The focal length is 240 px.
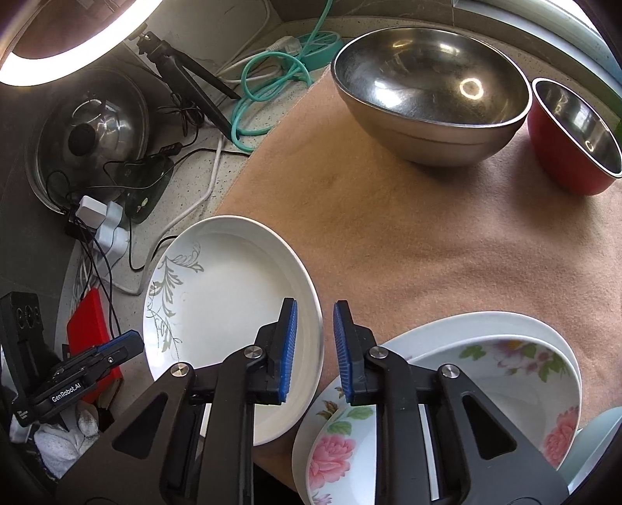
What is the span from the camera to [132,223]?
33.5cm

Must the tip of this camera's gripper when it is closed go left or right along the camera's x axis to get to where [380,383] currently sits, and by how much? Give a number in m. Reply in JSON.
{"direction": "right", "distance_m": 0.021}

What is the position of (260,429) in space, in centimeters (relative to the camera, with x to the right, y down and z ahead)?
(-3.5, 12.4, 12.5)

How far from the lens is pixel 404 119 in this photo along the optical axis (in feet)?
0.333

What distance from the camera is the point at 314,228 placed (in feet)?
0.591

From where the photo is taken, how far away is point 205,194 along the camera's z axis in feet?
0.903

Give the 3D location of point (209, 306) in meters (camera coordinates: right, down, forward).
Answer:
(-0.089, 0.052, 0.190)

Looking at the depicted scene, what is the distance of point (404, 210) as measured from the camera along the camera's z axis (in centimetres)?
15.9

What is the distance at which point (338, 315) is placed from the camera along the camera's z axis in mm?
105

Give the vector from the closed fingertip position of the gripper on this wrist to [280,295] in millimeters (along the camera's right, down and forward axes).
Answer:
(-24, -2, 37)

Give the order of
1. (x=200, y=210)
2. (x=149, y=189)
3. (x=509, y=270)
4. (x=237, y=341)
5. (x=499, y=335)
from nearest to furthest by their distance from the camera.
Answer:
(x=499, y=335) < (x=509, y=270) < (x=237, y=341) < (x=200, y=210) < (x=149, y=189)

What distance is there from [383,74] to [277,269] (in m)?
0.175

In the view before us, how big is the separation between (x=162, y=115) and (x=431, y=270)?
53.8 centimetres

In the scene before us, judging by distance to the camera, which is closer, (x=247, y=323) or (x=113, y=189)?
(x=247, y=323)

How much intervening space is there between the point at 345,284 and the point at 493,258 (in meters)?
0.106

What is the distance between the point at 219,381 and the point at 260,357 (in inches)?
0.71

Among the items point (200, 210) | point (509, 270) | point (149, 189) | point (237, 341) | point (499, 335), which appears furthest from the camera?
point (149, 189)

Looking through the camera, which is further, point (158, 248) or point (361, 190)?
point (158, 248)

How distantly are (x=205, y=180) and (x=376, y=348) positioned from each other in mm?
301

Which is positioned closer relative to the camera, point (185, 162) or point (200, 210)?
point (200, 210)

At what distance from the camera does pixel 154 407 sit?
0.048 metres

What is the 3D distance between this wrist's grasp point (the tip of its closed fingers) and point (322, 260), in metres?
0.050

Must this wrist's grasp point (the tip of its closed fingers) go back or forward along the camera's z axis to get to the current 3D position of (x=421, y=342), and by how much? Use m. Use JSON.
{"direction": "back", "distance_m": 0.024}

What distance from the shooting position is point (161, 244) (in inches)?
11.37

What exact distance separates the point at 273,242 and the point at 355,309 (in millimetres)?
70

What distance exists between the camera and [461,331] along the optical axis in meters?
0.097

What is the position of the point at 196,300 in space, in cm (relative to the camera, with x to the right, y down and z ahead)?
(-10.6, 4.9, 19.7)
